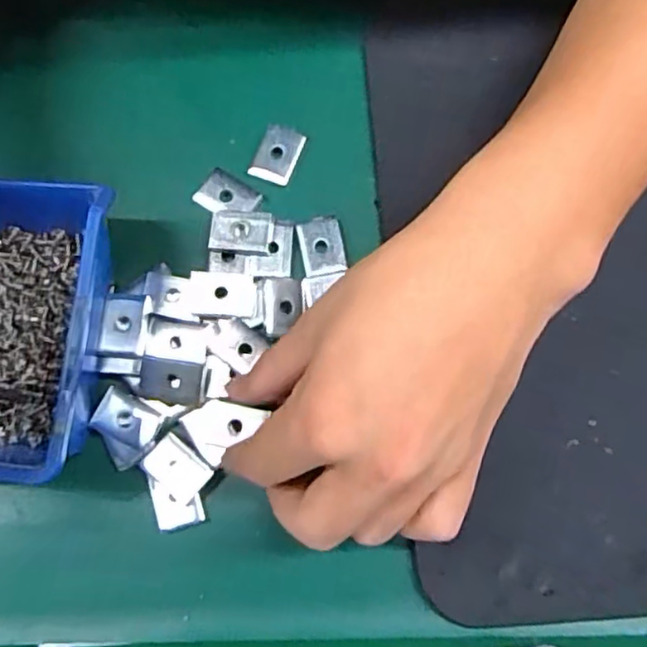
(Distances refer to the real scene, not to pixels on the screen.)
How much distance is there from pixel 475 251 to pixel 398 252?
26 millimetres

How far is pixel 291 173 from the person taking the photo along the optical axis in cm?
31.5

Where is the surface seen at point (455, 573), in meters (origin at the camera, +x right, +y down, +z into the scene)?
(0.055, 0.104, 0.271)

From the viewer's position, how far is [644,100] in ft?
0.732

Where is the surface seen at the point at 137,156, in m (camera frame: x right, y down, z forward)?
(-0.093, -0.084, 0.327)

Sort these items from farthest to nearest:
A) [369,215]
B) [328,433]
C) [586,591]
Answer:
[369,215] > [586,591] > [328,433]

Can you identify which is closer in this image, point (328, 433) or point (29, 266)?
point (328, 433)

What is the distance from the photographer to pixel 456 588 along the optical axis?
270mm

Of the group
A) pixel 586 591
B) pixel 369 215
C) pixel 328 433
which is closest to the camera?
pixel 328 433

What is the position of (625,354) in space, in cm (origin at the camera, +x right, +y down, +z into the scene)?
(13.4, 1.4, 29.3)

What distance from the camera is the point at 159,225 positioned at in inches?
12.29

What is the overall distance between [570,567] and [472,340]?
123 millimetres

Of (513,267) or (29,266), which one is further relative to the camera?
(29,266)

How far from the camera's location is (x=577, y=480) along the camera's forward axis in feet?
0.914

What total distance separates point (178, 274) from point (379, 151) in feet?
0.372

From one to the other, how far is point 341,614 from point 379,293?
14.1 cm

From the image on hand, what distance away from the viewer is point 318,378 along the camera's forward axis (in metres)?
0.212

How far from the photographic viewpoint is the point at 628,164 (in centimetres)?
22.6

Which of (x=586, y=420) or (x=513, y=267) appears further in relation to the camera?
(x=586, y=420)

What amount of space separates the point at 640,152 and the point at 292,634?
0.747 feet

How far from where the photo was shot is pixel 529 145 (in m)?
0.214

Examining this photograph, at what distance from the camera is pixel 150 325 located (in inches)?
11.50

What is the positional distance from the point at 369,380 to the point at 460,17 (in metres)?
0.207
